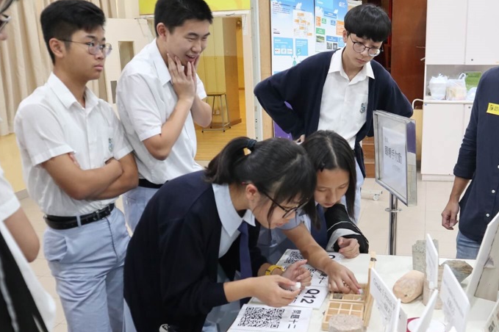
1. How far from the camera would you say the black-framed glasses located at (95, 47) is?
181 centimetres
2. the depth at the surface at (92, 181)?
176 centimetres
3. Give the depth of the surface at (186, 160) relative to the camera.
215 centimetres
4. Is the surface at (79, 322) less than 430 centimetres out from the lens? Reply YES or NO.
YES
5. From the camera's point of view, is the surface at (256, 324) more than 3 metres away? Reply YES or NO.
NO
